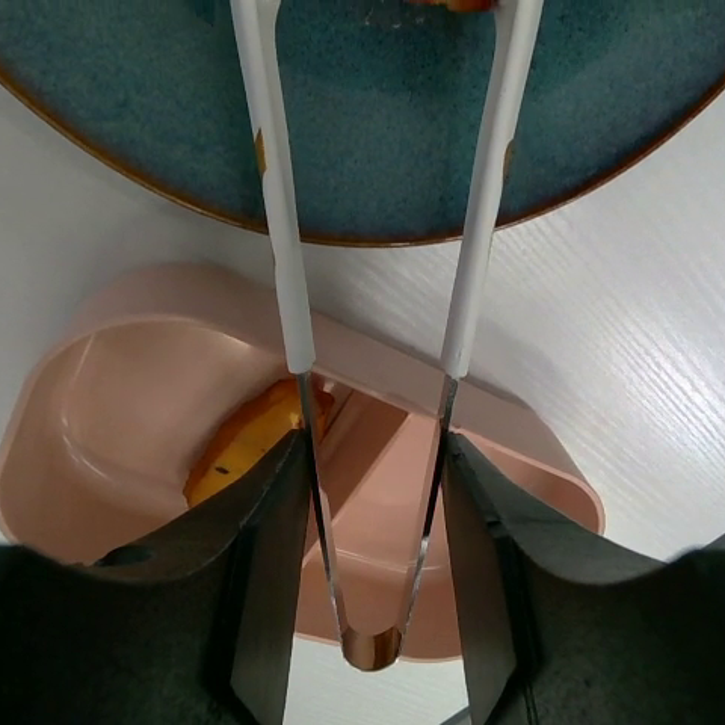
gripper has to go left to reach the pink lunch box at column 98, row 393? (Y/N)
Y.
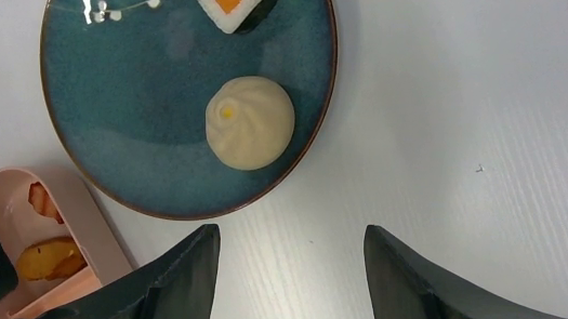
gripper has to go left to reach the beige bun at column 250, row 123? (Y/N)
Y.
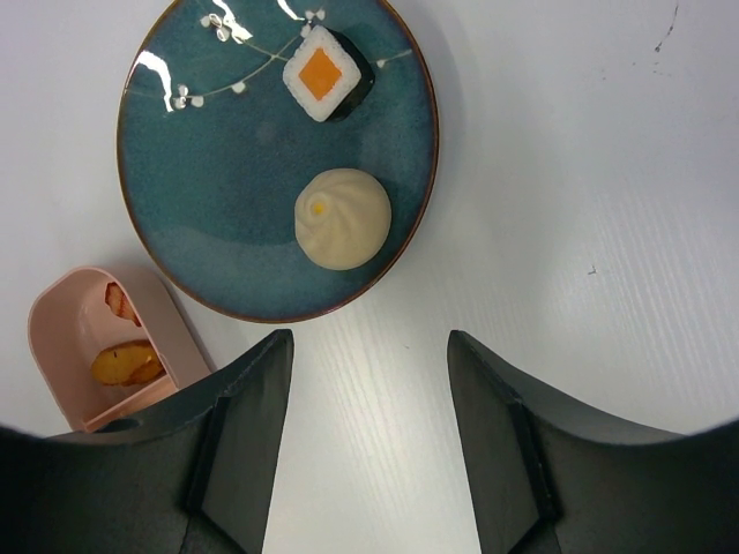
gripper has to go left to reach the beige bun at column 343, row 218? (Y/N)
Y.
